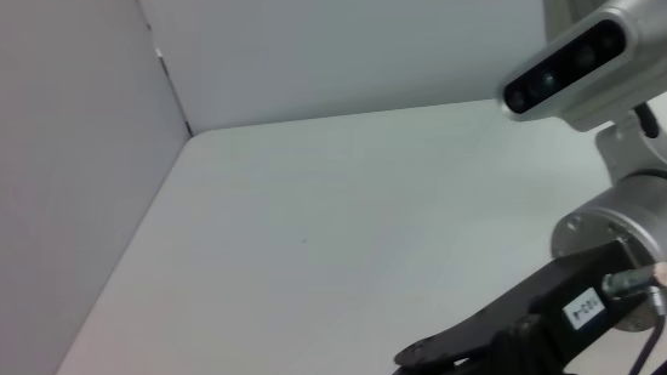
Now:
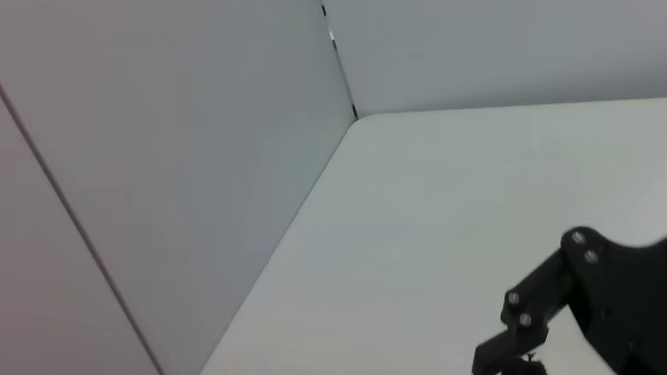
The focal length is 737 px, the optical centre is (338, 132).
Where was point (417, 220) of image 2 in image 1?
[257, 236]
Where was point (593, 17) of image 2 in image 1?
[414, 26]
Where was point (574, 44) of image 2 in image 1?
[398, 52]
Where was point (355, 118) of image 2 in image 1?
[190, 135]
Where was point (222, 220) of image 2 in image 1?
[43, 256]
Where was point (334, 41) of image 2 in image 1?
[162, 60]
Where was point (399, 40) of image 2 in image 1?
[229, 55]
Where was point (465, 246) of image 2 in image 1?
[305, 259]
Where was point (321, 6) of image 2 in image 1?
[146, 24]
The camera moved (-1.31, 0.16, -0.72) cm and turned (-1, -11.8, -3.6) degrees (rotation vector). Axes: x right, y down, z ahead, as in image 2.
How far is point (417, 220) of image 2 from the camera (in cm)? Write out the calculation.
Match in image 1: (257, 236)
Lens distortion: small
Without the rotation = (257, 236) rotated by (1, 11.8, 3.6) degrees = (403, 222)
Shift in x = 403 - 417 = -14 px
Pixels from centre = 403 - 338 = 65 px
Depth = (focal length · move right - pixels from centre · move ahead) / shift = (737 · (-1.31) - 65 · (-0.72)) / (-14) = (-965.47 - (-46.8)) / (-14) = -918.67 / (-14) = 65.6 cm
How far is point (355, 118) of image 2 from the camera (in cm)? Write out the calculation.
Match in image 1: (190, 135)
Lens distortion: small
Without the rotation = (190, 135) rotated by (1, 11.8, 3.6) degrees = (344, 118)
Shift in x = 344 - 355 = -11 px
Pixels from centre = 344 - 338 = 6 px
Depth = (focal length · move right - pixels from centre · move ahead) / shift = (737 · (-1.31) - 6 · (-0.72)) / (-11) = (-965.47 - (-4.32)) / (-11) = -961.15 / (-11) = 87.4 cm
